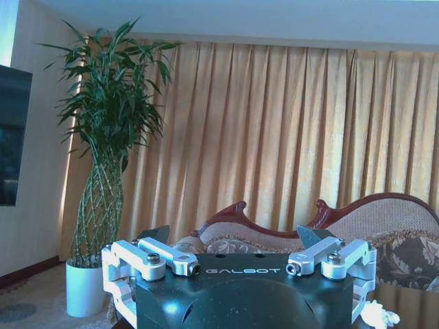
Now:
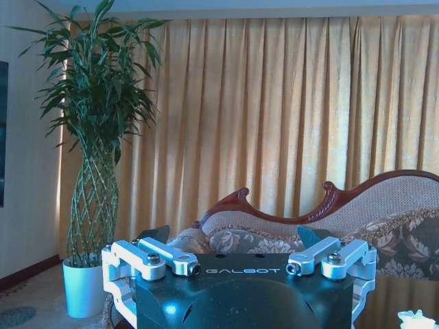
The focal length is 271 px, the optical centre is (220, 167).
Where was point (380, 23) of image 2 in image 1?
[374, 56]
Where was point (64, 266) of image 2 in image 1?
[67, 266]
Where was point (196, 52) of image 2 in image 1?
[204, 72]
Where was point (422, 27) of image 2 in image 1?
[412, 63]
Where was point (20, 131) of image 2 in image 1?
[35, 136]
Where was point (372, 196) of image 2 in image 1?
[361, 215]
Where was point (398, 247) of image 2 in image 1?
[381, 264]
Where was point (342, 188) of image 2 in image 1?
[334, 206]
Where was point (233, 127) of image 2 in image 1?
[234, 143]
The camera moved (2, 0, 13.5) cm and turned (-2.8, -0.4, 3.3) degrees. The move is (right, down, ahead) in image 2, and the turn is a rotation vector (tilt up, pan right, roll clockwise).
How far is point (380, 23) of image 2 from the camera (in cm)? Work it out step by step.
Match in image 1: (374, 56)
Lens distortion: small
Without the rotation = (374, 56) rotated by (2.8, 0.4, -3.3) degrees = (373, 31)
Disparity in y = 31 - 23 = 8 px, too small to triangulate
Depth by eye ~ 226.4 cm
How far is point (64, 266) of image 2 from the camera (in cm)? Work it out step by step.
Match in image 1: (67, 266)
Lens distortion: small
Without the rotation = (67, 266) rotated by (2.8, 0.4, -3.3) degrees = (78, 259)
Disparity in x = 78 - 64 = 14 px
Pixels from centre = 78 - 220 = -142 px
Depth = (focal length * move right - pixels from centre * move ahead) / disparity = (271 * 2 - (-142) * 13.5) / 14 = (542 - (-1917)) / 14 = 2459 / 14 = 175.6 cm
